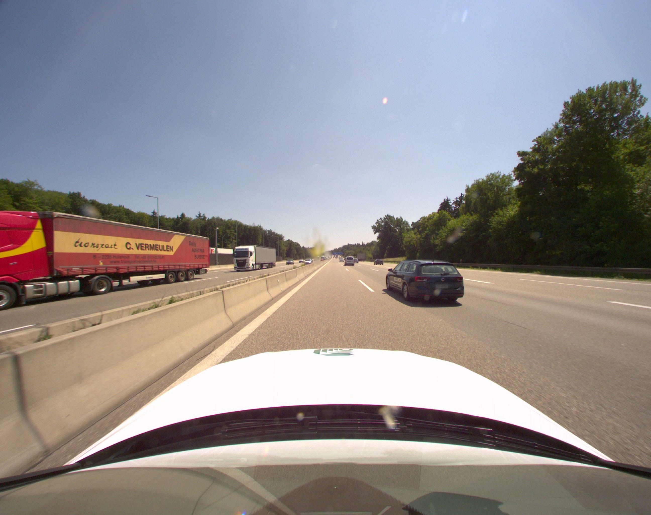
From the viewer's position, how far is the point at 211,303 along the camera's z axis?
4911 millimetres

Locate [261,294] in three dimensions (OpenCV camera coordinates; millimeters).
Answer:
(-2285, 1264, 8067)

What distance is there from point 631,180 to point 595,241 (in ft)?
23.3

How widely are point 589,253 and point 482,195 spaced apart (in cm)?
2025

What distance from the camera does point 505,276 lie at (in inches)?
719

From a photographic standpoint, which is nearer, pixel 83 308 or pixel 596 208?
pixel 83 308

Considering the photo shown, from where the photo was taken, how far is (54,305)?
32.7ft

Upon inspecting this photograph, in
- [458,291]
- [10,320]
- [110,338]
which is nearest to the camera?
[110,338]

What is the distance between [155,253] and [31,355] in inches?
712

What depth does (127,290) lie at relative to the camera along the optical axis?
14626mm

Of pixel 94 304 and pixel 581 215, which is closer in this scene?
pixel 94 304

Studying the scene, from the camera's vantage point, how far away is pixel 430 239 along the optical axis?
60062 millimetres

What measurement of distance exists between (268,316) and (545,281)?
17.1 metres

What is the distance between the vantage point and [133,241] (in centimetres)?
1534

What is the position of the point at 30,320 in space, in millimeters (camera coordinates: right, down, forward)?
(-9053, 1910, 7351)

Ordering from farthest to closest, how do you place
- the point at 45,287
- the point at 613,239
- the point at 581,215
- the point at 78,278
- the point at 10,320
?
the point at 581,215, the point at 613,239, the point at 78,278, the point at 45,287, the point at 10,320

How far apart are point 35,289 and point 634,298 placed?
75.8 ft

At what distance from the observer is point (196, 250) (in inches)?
880

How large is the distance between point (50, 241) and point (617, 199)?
1522 inches

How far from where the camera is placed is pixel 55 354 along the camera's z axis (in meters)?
2.17

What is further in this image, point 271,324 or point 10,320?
point 10,320

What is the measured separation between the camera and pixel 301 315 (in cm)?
634

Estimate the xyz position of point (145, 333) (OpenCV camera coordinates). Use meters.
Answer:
(-2.42, 1.00, 3.20)
